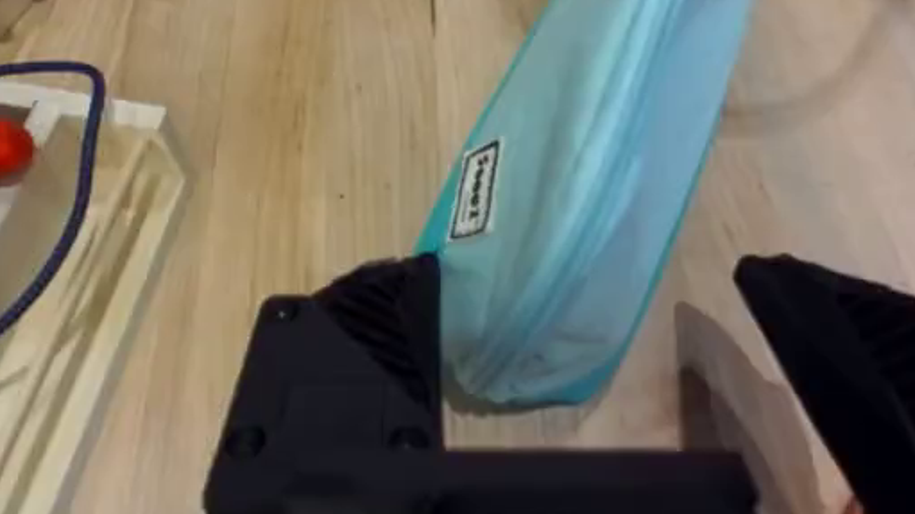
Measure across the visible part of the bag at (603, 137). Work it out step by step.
Real size ≈ 7.5 cm
Edge pixels: (495, 94), (698, 175)
Apparent size = √((698 - 495)² + (175 - 94)²) = 219 px
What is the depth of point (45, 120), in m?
0.217
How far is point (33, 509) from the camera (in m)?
0.194
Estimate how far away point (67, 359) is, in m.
0.213
